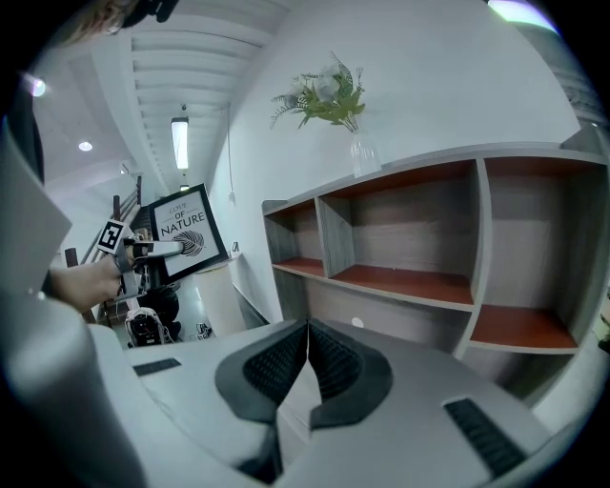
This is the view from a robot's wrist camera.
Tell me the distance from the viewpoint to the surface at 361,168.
285 millimeters.
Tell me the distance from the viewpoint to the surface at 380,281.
291 millimeters.
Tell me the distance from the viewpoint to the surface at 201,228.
281 millimeters.
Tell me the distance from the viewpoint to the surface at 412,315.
319 millimeters.
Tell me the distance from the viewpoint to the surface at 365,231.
391 millimeters.
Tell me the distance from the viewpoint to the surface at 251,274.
1381 millimeters.
